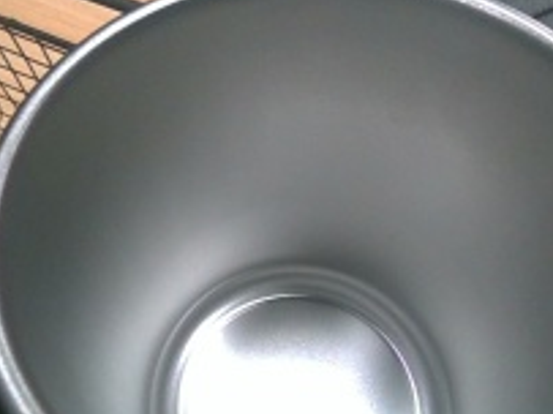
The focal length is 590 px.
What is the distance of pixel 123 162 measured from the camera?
0.088 m

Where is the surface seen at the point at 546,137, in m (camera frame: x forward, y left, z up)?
(0.085, -0.039, 0.010)

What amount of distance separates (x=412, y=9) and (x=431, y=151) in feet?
0.076

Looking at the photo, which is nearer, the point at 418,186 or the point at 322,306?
the point at 418,186

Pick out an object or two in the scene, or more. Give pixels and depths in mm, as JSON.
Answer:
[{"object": "empty steel cup", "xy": [341, 271], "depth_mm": 120}]

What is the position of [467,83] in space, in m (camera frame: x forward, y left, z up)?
(0.089, -0.029, 0.019)

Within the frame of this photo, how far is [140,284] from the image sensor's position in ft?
0.322

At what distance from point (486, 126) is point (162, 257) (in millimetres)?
56

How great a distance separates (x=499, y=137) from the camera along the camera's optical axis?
0.090 metres

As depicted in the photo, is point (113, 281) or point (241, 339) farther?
point (241, 339)

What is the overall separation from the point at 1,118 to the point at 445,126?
23.5cm

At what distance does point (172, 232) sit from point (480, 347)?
0.179 ft

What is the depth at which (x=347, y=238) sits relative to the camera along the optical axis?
11.4 cm

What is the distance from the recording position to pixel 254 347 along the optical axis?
118 mm

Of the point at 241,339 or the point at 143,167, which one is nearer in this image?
the point at 143,167

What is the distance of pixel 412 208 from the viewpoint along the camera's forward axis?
0.336ft

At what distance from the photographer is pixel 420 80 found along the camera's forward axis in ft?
0.301

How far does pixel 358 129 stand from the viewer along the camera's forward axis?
99mm
